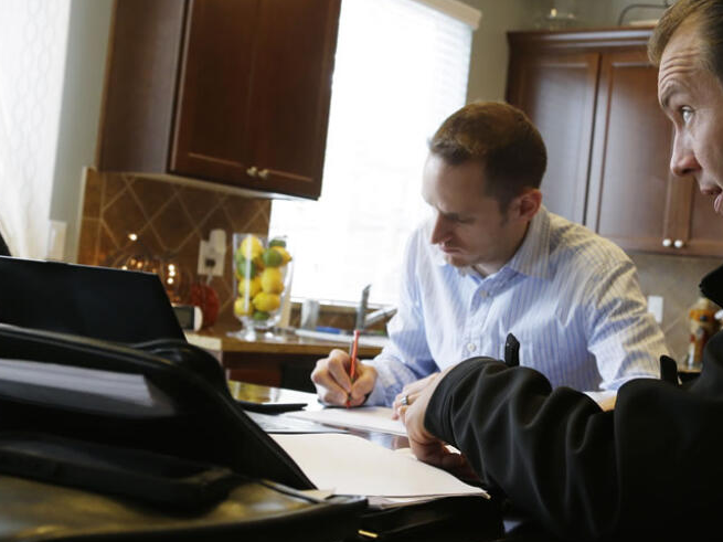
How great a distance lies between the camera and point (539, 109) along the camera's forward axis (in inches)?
224

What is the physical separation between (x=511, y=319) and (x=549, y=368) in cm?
12

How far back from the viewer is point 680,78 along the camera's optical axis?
113cm

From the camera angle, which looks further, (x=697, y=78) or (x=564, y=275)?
(x=564, y=275)

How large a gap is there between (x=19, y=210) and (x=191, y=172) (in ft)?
1.86

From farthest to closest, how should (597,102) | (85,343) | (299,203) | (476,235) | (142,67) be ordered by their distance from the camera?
(597,102) > (299,203) > (142,67) > (476,235) > (85,343)

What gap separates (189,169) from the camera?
364 centimetres

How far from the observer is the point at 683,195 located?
515 centimetres

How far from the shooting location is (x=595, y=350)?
2.03 metres

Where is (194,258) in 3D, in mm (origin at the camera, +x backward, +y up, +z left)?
(-4118, 46, 624)

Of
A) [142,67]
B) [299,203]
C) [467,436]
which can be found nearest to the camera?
[467,436]

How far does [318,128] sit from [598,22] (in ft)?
8.01

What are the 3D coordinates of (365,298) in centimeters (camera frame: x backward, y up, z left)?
(-419, -11, -2)

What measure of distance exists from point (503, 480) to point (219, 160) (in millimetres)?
2916

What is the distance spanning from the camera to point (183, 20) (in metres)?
3.60

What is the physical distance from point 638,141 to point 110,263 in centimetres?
277

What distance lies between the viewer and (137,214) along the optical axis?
12.7ft

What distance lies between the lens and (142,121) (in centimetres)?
368

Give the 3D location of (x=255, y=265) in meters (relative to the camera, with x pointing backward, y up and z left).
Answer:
(-3.79, 0.02, 0.37)

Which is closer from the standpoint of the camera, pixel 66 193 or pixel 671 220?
pixel 66 193

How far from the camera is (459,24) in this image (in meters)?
5.40

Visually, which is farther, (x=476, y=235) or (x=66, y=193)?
(x=66, y=193)

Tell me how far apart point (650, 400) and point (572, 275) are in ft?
4.03
